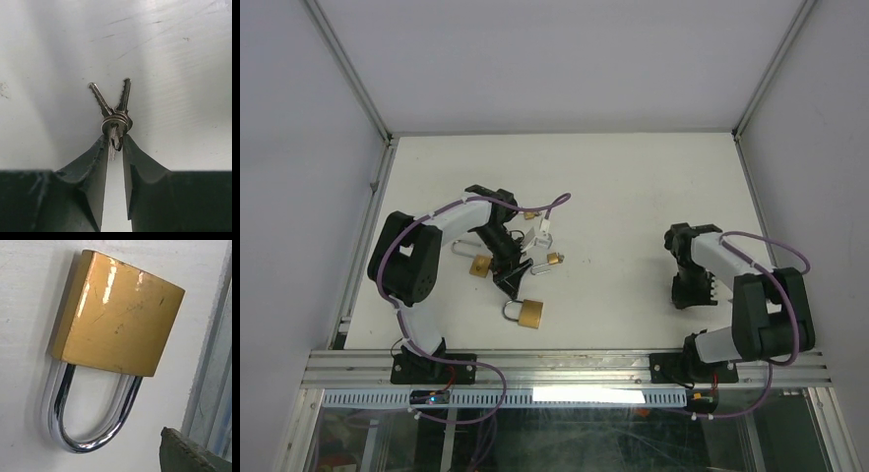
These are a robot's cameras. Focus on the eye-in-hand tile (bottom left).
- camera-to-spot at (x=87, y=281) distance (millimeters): 164
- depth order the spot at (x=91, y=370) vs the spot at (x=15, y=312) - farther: spot at (x=91, y=370)
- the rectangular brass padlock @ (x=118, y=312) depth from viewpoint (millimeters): 177
